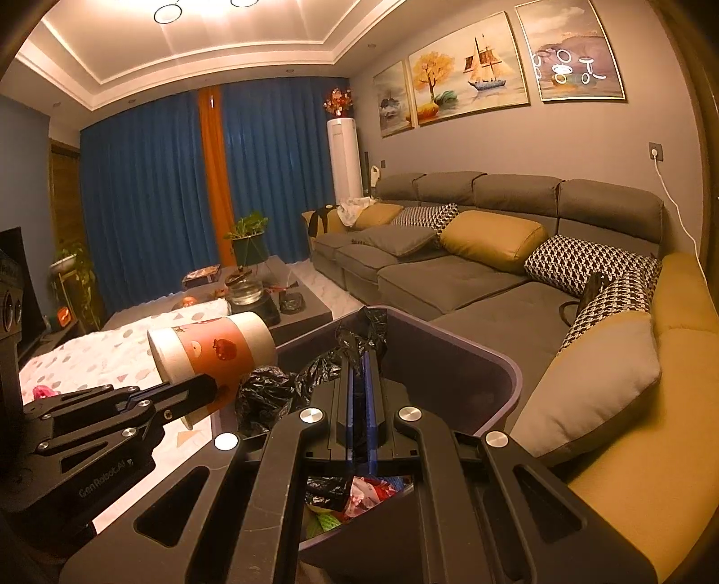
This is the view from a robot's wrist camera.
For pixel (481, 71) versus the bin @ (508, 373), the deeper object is pixel (481, 71).
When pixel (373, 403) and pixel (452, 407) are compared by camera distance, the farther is pixel (452, 407).
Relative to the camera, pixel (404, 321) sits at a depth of 301 millimeters.
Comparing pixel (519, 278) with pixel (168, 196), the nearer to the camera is pixel (519, 278).
